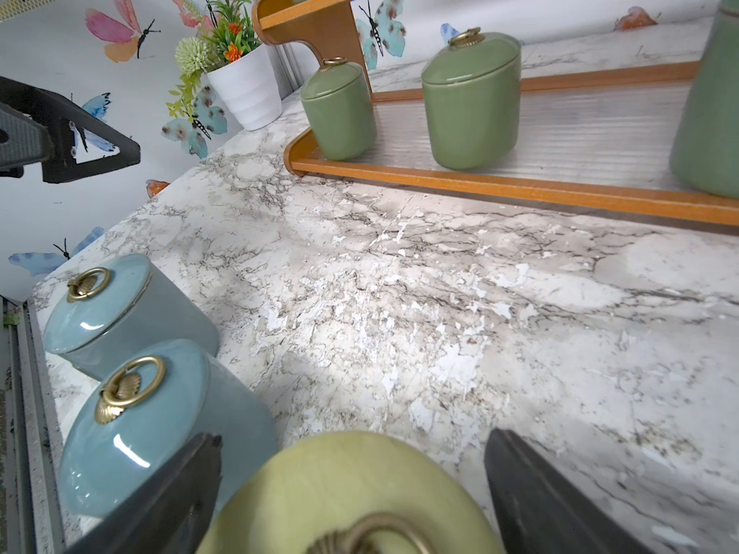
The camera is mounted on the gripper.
(1) From where this photo was taken, how far away is the spot at 664,323, in inches?
Solution: 7 inches
(2) Where along the depth axis is the spot at 321,205, counting from the camera, in inches?
Solution: 14 inches
(3) Camera-wise, the spot at 168,376 or the spot at 653,334, which is closer?
Solution: the spot at 168,376
